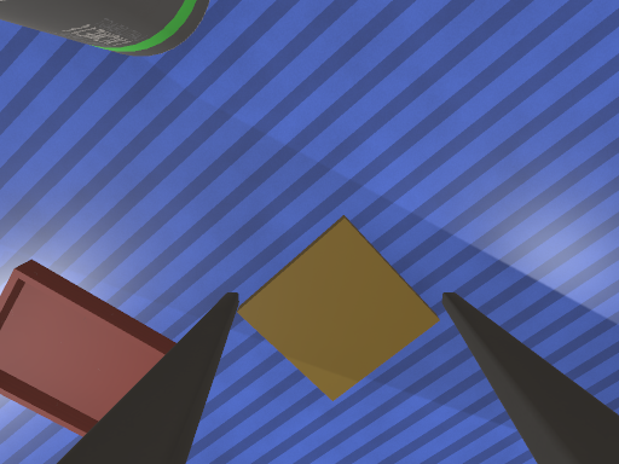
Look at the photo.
I need to know if the tray located at <69, 348> is closer than 0.5 metres to the camera.
Answer:
yes
From this vantage point, how far off is the tile located at <337, 309> (m)?
Answer:
0.230
camera to point <618, 349> distance pls
Answer in m.
Answer:
0.243
Point <481, 273> is how far from the camera (m)?
Answer:
0.230
What is the distance between the tile located at <337, 309> and point <481, 273>, measured point to point (m)?
Answer:
0.083
What's the distance to point <293, 102> from the camera position (m)?
Answer:
0.205
